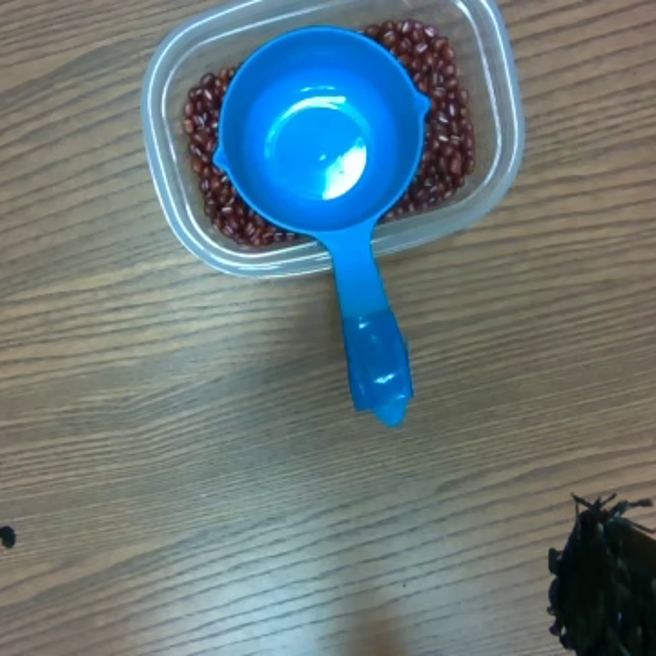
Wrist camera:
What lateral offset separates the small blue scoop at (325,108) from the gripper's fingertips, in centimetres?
It's 2.0 cm to the right.
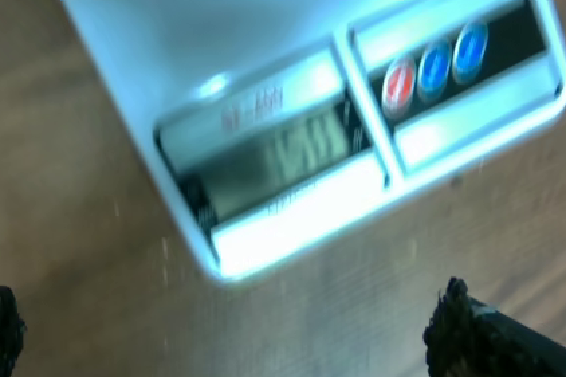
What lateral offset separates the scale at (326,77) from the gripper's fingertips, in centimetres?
It's 3.2 cm to the right.
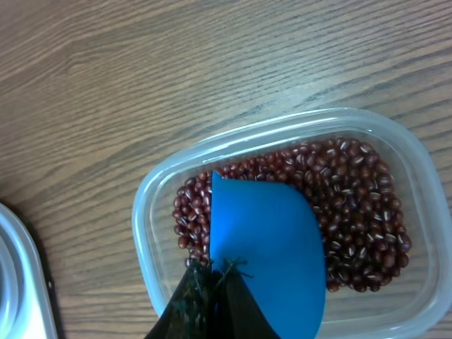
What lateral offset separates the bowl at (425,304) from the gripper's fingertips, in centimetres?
It's 9.5 cm to the right.
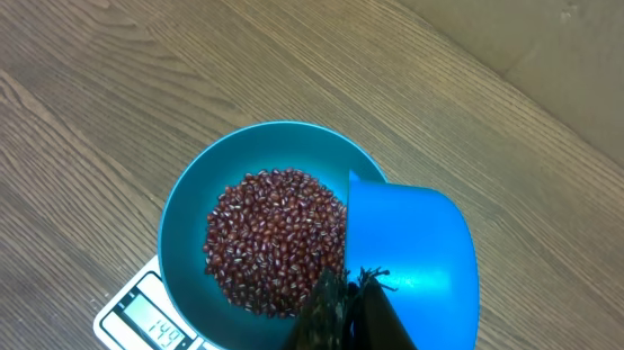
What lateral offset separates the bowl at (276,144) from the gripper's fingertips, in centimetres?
It's 6.8 cm to the left.
